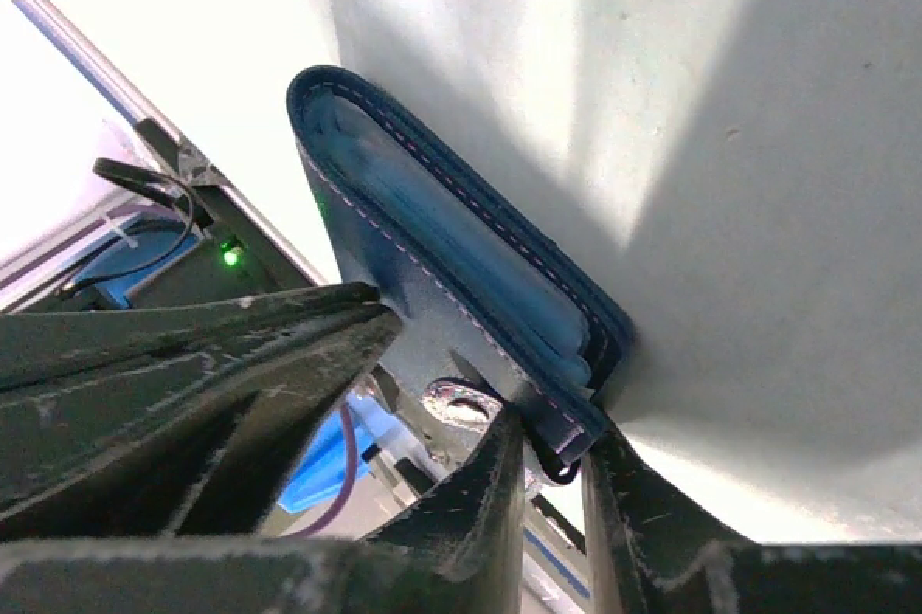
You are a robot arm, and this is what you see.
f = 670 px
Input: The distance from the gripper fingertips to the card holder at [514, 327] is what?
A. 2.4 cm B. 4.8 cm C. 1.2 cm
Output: B
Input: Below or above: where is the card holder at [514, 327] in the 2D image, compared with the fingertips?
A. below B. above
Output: B
